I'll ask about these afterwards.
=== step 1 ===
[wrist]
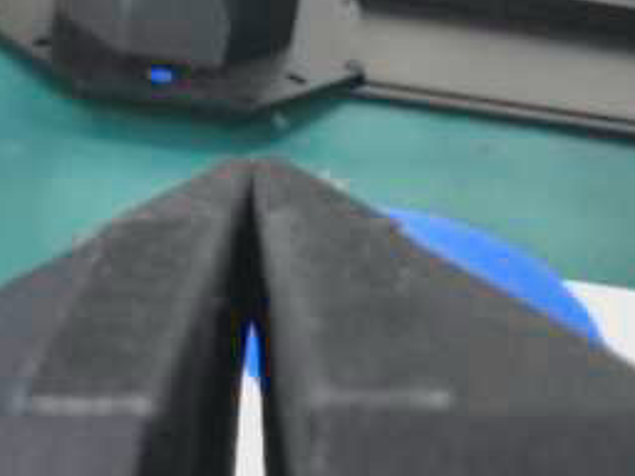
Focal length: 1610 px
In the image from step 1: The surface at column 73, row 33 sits 67.7 cm from the camera.
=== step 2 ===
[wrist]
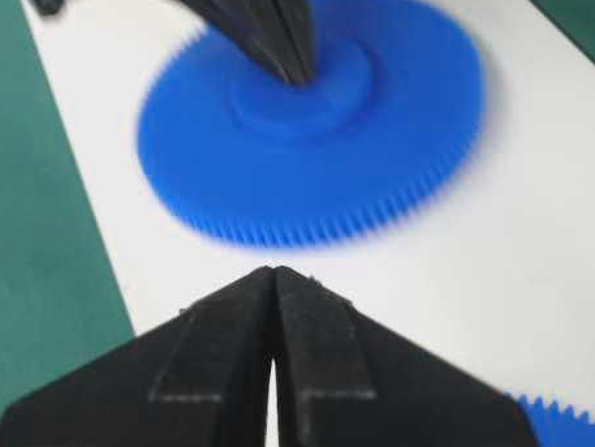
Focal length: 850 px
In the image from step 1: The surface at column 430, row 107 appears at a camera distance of 74.2 cm.
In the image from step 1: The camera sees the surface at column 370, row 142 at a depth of 71.8 cm.
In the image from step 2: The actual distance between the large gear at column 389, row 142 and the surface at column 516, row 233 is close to 6.2 cm.
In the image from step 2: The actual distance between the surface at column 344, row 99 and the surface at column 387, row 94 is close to 1.9 cm.
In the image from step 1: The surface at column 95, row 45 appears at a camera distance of 67.2 cm.
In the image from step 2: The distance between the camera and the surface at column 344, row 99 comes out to 34.9 cm.
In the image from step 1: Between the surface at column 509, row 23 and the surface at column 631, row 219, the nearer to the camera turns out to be the surface at column 631, row 219.
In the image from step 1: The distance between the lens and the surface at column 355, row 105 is 74.5 cm.
